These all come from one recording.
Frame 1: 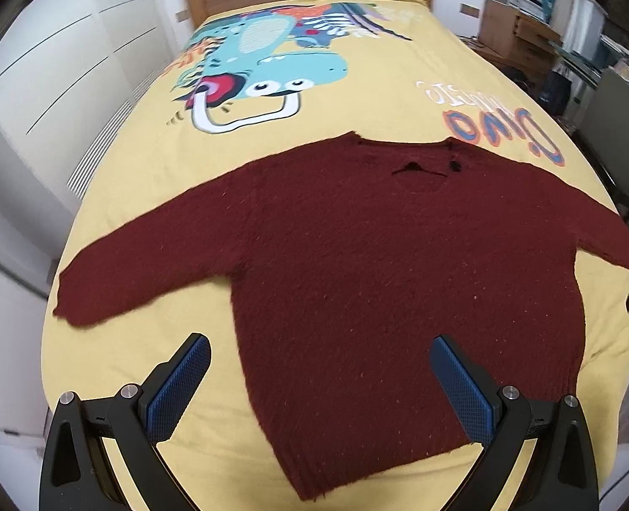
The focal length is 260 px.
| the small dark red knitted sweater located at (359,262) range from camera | 29.8 cm |
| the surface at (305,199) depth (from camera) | 33.8 cm |
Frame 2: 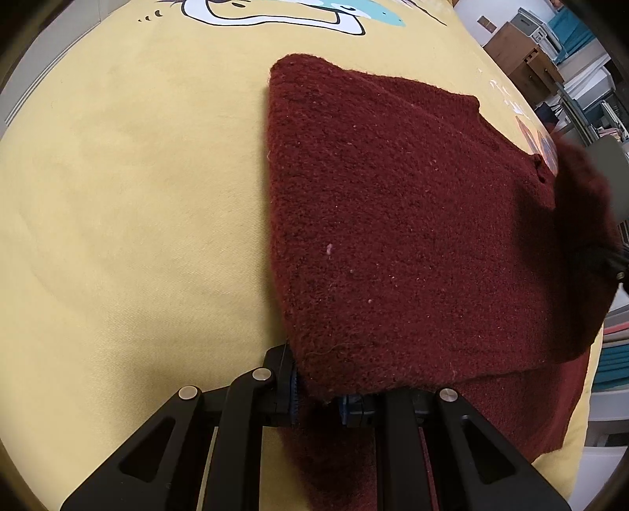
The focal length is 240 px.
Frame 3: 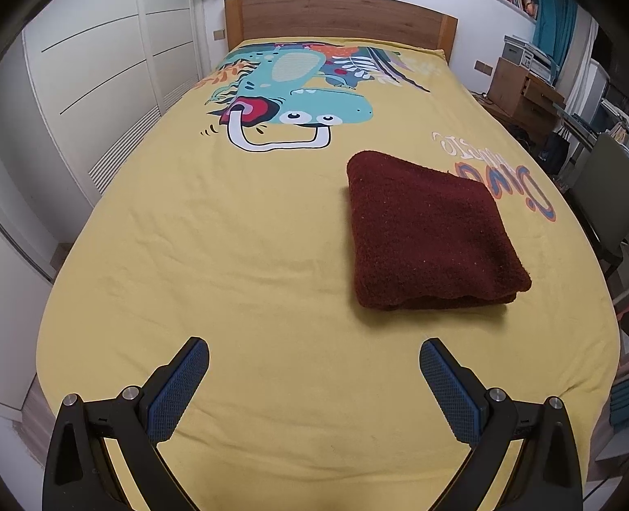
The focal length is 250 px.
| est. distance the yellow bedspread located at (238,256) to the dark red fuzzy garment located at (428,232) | 26.1 cm |
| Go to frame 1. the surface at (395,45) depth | 67.2 cm |
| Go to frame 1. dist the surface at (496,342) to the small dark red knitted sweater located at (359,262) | 19.4 cm |
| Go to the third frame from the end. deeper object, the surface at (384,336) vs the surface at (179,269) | the surface at (179,269) |
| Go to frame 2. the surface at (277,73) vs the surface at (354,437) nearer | the surface at (354,437) |
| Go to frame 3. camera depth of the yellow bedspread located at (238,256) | 34.7 cm |
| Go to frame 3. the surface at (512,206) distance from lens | 42.9 cm |
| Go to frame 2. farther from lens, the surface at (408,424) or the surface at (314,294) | the surface at (314,294) |
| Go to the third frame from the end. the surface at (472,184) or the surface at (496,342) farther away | the surface at (472,184) |
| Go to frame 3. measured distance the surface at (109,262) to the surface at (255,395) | 35.0 cm |
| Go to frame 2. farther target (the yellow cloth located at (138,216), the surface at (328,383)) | the yellow cloth located at (138,216) |
